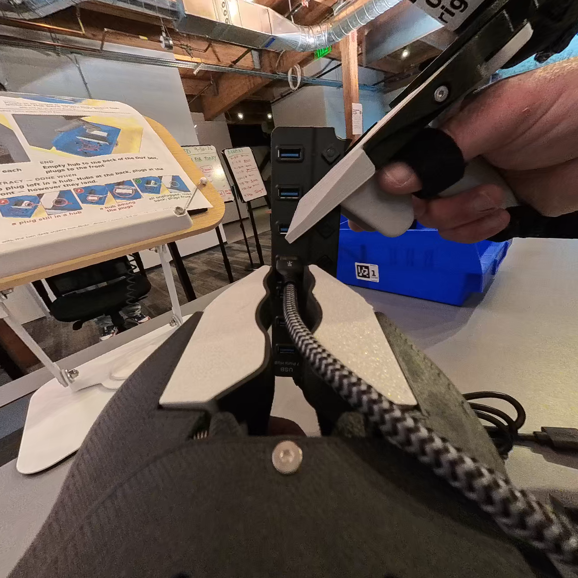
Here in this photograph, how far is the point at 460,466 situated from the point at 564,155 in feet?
0.529

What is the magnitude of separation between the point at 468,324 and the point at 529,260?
233 millimetres

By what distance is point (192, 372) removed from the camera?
2.78 inches

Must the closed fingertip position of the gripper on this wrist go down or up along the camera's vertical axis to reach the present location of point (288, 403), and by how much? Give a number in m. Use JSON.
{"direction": "down", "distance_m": 0.117}

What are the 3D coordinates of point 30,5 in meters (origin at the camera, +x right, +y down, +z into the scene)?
(-2.198, -2.407, 2.060)

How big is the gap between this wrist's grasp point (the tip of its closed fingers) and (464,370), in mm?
202

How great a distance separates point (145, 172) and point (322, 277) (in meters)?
0.298

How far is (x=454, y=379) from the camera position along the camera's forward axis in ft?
0.715

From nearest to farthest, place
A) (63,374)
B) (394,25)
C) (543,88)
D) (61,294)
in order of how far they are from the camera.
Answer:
(543,88)
(63,374)
(61,294)
(394,25)

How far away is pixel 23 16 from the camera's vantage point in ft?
6.920

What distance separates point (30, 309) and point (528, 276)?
4230 mm

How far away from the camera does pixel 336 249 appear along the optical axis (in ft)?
0.521

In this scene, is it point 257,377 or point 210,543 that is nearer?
point 210,543

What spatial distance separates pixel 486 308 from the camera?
30.2 centimetres

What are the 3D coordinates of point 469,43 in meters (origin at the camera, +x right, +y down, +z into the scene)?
(0.076, -0.104, 0.103)

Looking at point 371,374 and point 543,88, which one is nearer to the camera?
point 371,374

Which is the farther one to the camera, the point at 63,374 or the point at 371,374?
the point at 63,374

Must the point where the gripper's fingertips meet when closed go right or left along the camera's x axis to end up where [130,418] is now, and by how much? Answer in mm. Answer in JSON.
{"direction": "left", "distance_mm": 39}

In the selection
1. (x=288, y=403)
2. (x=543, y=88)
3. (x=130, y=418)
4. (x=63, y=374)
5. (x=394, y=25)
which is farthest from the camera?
(x=394, y=25)

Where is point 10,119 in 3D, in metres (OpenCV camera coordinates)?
(-0.305, -0.185, 0.265)

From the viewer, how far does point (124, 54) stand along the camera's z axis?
321.7 cm

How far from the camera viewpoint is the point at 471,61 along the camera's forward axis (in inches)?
4.07

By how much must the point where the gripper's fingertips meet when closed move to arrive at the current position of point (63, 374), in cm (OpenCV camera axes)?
(-26.3, 11.0, 14.0)

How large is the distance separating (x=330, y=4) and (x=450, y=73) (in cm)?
500.3

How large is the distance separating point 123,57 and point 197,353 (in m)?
4.965

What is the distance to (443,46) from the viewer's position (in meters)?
4.578

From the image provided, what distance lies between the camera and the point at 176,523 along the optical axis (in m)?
0.041
